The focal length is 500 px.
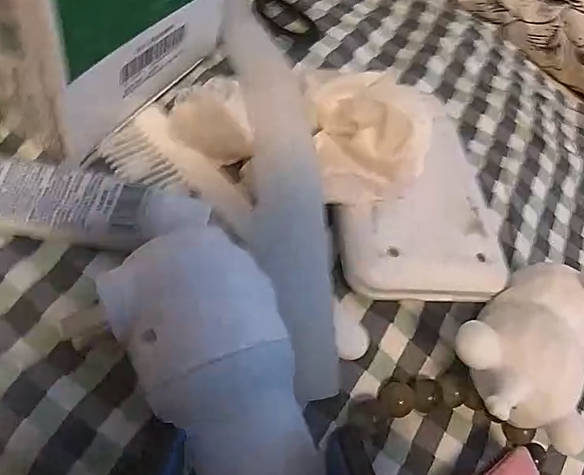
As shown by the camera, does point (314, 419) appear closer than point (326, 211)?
Yes

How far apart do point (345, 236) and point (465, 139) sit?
0.356ft

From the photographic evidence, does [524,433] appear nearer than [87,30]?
No

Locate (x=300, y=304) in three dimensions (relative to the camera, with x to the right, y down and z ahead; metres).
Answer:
(0.003, 0.020, 0.152)

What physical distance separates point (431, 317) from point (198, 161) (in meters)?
0.104

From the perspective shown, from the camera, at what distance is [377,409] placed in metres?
0.152

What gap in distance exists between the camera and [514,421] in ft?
0.446

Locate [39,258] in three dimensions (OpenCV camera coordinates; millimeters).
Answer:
(-81, 5, 146)

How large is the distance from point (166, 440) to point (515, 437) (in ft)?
0.427

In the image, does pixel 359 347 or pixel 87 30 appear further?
pixel 359 347

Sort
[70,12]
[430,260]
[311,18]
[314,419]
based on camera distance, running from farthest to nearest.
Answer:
[311,18] → [430,260] → [314,419] → [70,12]

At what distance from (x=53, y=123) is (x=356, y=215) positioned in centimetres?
10.7

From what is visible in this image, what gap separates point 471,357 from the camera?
0.442ft

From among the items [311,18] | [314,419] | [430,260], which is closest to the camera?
[314,419]

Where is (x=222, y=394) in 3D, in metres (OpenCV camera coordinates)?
(-0.016, 0.037, 0.111)

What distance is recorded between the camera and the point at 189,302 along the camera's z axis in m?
0.118

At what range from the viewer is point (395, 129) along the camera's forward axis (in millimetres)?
161

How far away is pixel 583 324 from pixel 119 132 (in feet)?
0.603

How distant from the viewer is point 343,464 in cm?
9.5

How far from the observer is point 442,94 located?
0.813ft

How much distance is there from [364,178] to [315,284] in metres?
0.041

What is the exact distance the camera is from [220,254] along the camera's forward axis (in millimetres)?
128

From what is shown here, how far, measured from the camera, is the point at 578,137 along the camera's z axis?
26.7 centimetres
